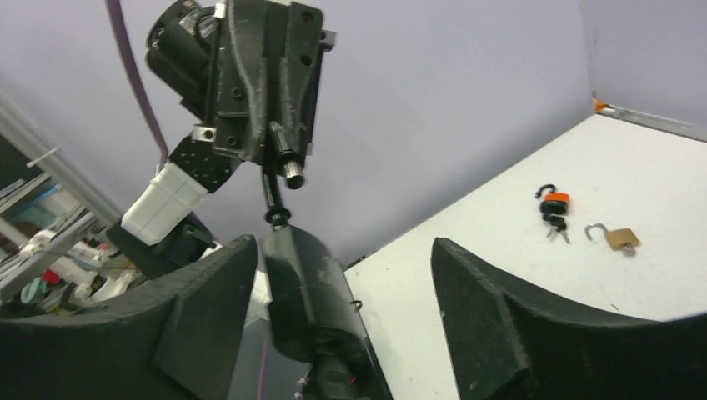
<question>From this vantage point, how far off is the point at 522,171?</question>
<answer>32.0 in</answer>
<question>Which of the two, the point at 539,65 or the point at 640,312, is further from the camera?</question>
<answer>the point at 539,65</answer>
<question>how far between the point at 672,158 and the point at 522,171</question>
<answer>10.1 in</answer>
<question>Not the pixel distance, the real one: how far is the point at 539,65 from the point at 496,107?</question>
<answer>5.1 in</answer>
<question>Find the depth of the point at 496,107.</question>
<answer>32.1 in</answer>
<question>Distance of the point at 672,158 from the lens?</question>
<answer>25.5 in</answer>
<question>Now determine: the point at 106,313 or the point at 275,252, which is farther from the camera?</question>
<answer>the point at 275,252</answer>
